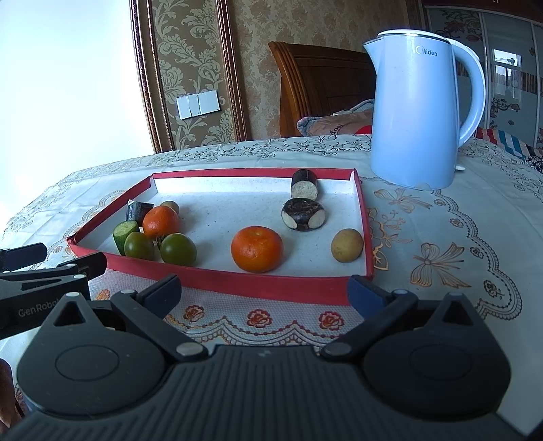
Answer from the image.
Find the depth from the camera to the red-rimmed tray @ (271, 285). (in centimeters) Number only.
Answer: 17.3
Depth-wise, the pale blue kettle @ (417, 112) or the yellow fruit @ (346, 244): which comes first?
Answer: yellow fruit
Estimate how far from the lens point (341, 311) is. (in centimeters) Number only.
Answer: 17.2
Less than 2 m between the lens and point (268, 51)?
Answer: yep
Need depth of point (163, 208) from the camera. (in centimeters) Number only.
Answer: 27.2
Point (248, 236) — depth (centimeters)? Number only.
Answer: 21.1
